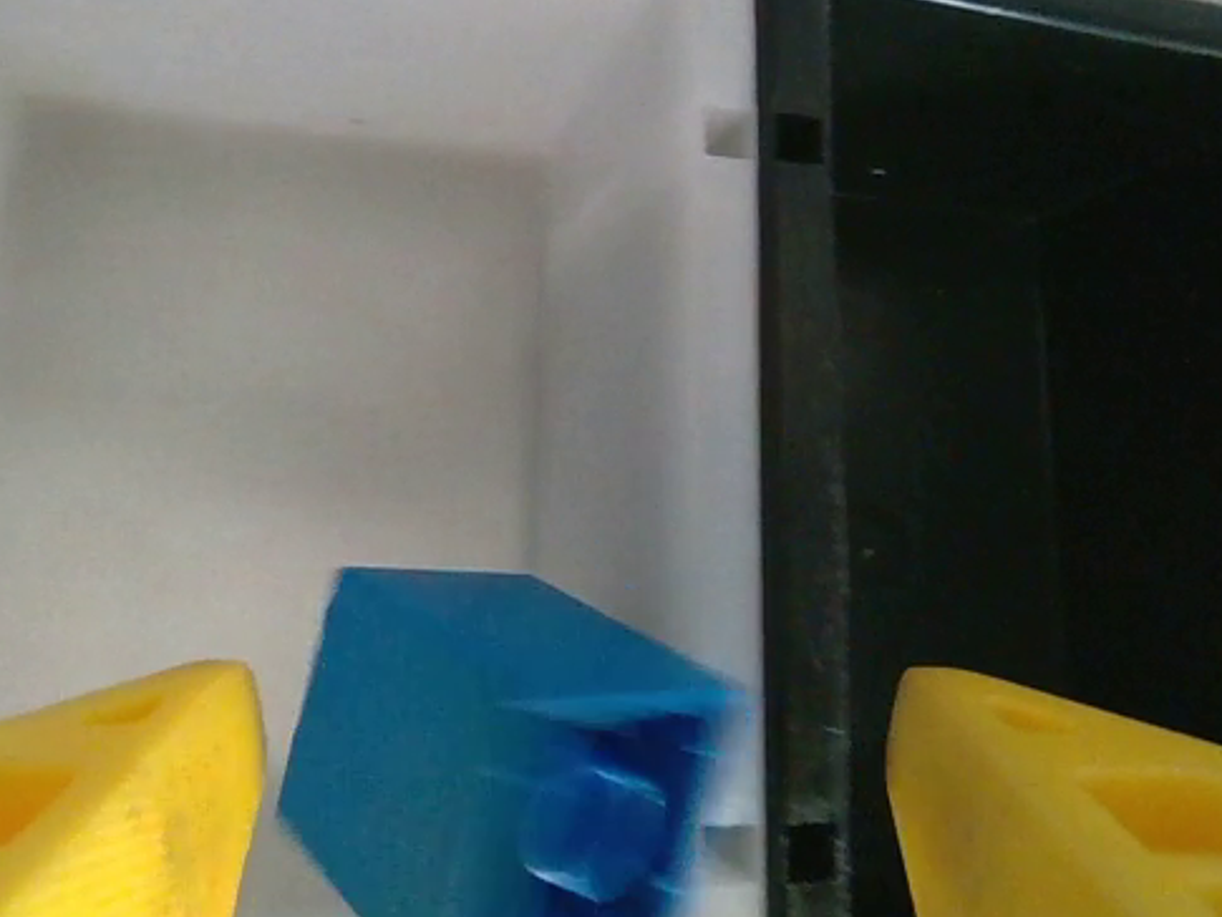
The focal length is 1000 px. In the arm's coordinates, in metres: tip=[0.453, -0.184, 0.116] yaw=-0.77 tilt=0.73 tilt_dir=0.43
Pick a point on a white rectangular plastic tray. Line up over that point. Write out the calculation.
White rectangular plastic tray: pixel (233, 124)
Going straight down, the gripper lands at: (417, 645)
Error right in the picture: about -0.040 m
Error up in the picture: about 0.094 m
Picture right, in the arm's axes = (cos(yaw), sin(yaw)) = (cos(-0.77), sin(-0.77)) = (0.718, -0.696)
Picture up, in the arm's axes = (-sin(yaw), cos(yaw)) = (0.696, 0.718)
Move = error right * picture right + error up * picture up = -0.040 * (0.718, -0.696) + 0.094 * (0.696, 0.718) = (0.037, 0.095) m
New position = tip + move = (0.453, -0.184) + (0.037, 0.095) = (0.490, -0.089) m
Distance to move = sqrt(0.037^2 + 0.095^2) = 0.102 m
Lined up before moving (within 0.02 m)? 0.102 >= 0.02, so no
